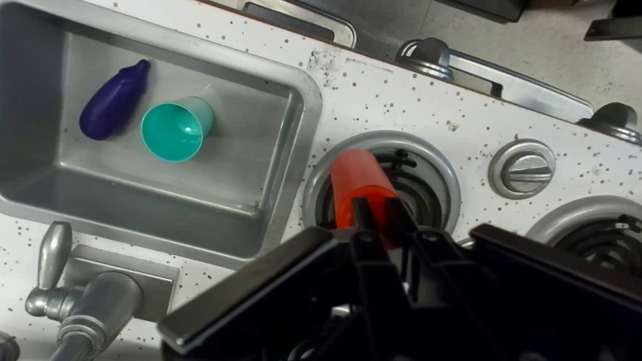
What depth does the camera see the purple eggplant at? Answer: 0.335 m
How much length does the purple eggplant have? Answer: 0.088 m
What's the depth of the teal mug in this frame? Answer: 0.327 m
Where along the depth axis is the sink, counting from the camera? Answer: 0.366 m
